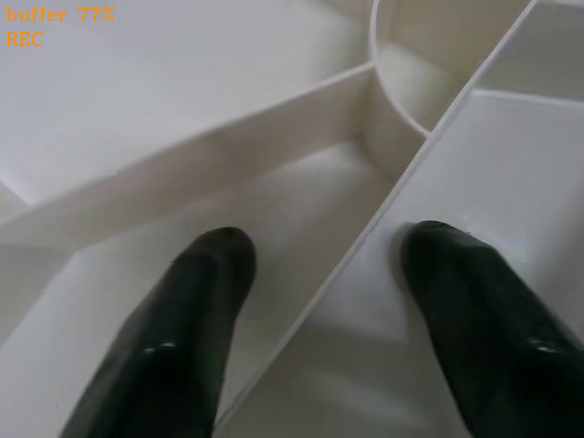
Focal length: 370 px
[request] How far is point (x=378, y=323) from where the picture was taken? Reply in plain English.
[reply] It's 9.7 centimeters away.
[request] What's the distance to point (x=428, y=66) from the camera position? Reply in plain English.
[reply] 12.2 centimeters.
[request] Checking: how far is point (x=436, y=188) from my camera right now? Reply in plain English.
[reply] Maybe 10.9 centimeters.
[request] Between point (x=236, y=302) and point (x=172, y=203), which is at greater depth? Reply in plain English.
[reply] Point (x=172, y=203).
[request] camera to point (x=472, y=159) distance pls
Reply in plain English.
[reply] 11.1 centimeters or so.
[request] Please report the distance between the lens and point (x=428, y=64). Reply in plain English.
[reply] The camera is 12.2 centimeters from point (x=428, y=64).
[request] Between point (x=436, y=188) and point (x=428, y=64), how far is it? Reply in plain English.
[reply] I get 4.4 centimeters.
